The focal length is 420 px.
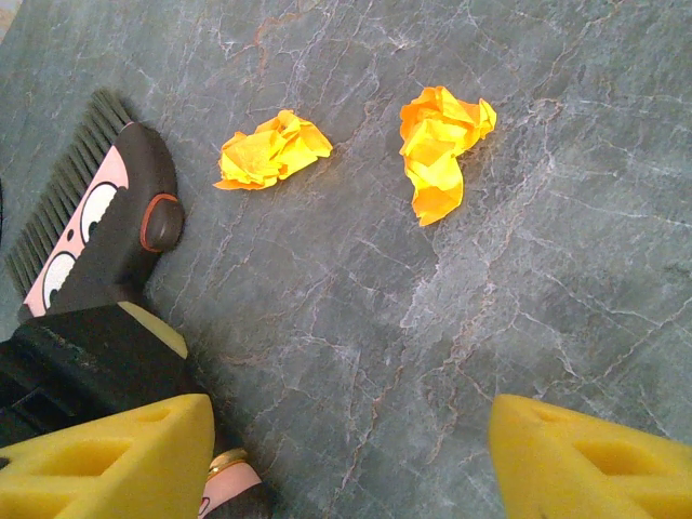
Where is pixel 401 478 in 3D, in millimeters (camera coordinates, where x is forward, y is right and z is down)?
(156, 19, 82)

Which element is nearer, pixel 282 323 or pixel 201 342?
pixel 282 323

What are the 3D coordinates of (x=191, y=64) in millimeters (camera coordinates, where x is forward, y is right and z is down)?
(238, -90, -109)

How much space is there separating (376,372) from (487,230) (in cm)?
6.8

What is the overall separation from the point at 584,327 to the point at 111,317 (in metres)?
0.174

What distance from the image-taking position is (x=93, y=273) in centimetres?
23.1

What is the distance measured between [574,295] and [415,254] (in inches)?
2.21

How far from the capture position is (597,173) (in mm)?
136

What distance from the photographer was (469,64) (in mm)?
160

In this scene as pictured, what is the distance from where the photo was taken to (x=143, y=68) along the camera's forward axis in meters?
0.260

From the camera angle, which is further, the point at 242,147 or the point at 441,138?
the point at 242,147

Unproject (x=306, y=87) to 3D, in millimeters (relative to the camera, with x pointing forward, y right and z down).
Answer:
(197, -20, -79)

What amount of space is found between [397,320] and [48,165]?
289mm

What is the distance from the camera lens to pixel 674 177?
0.126 m

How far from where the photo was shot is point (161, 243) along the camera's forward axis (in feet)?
0.724

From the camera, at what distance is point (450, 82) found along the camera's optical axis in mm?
163

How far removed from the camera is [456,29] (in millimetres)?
165

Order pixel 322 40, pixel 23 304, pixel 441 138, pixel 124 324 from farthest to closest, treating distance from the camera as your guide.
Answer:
1. pixel 23 304
2. pixel 322 40
3. pixel 124 324
4. pixel 441 138

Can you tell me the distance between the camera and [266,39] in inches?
8.37

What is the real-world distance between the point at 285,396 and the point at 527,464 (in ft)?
0.410

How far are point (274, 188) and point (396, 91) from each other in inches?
2.77

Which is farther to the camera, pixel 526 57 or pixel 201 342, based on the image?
pixel 201 342

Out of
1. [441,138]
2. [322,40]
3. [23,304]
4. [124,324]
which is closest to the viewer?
[441,138]
